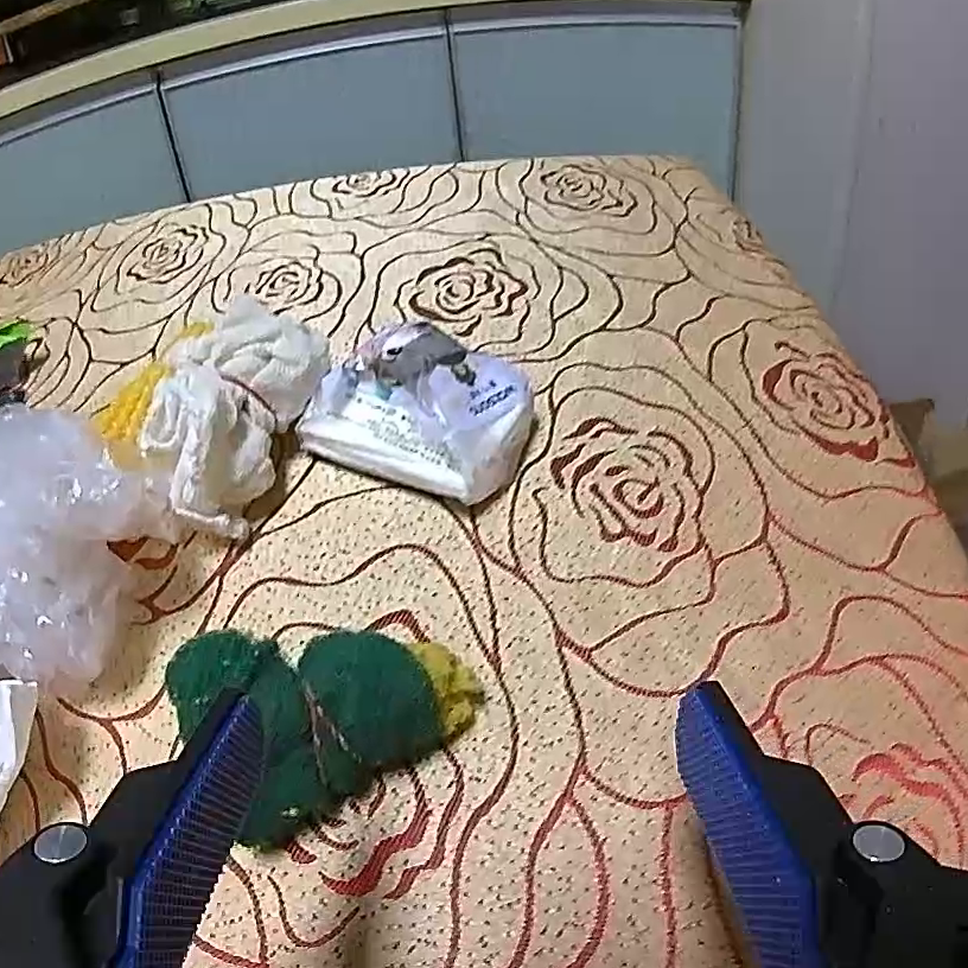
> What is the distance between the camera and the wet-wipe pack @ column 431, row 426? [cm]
The wet-wipe pack @ column 431, row 426 is at a depth of 22.8 cm.
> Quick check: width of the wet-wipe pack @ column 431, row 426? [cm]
The physical width of the wet-wipe pack @ column 431, row 426 comes out to 7.1 cm.
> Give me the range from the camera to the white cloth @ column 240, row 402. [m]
The estimated depth of the white cloth @ column 240, row 402 from the camera is 0.233 m.
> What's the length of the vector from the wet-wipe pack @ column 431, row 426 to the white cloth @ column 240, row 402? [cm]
A straight line from the wet-wipe pack @ column 431, row 426 to the white cloth @ column 240, row 402 would be 6.5 cm long.
